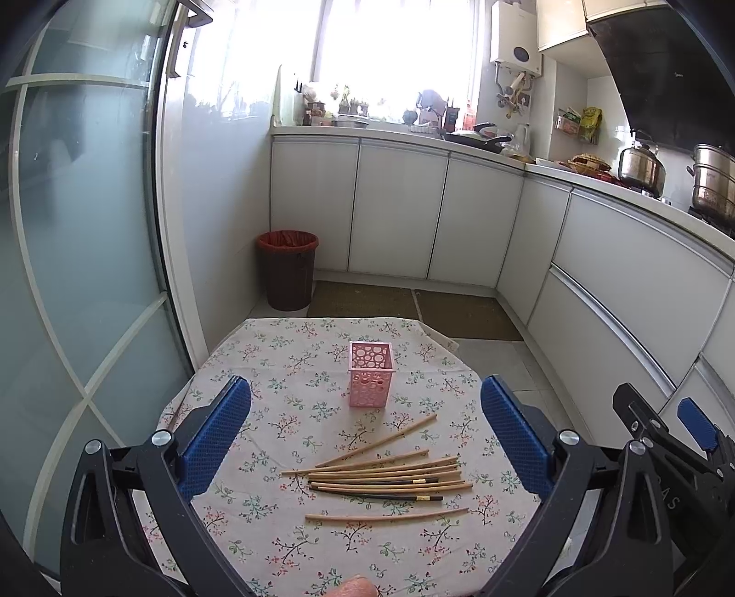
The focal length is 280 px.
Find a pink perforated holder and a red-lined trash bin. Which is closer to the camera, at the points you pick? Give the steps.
Pink perforated holder: at (371, 359), depth ≈ 52.1 cm
Red-lined trash bin: at (287, 251), depth ≈ 105.7 cm
Compare the depths: 52.1 < 105.7
Closer: pink perforated holder
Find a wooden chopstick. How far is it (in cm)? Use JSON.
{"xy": [425, 421], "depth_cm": 47.8}
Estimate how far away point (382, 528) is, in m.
0.299
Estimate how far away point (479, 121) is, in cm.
146.1
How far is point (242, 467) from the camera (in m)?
0.352
